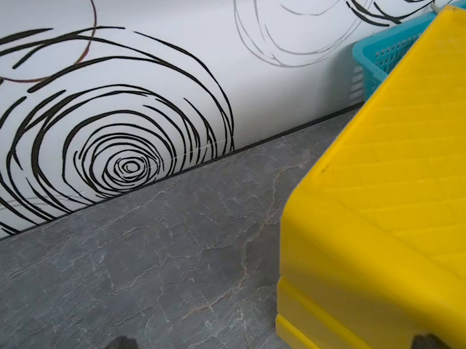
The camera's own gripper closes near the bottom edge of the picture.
My fingers reach the teal basket at 373,54 once I move 5.5 inches to the right, 2.1 inches up and 14.6 inches forward.
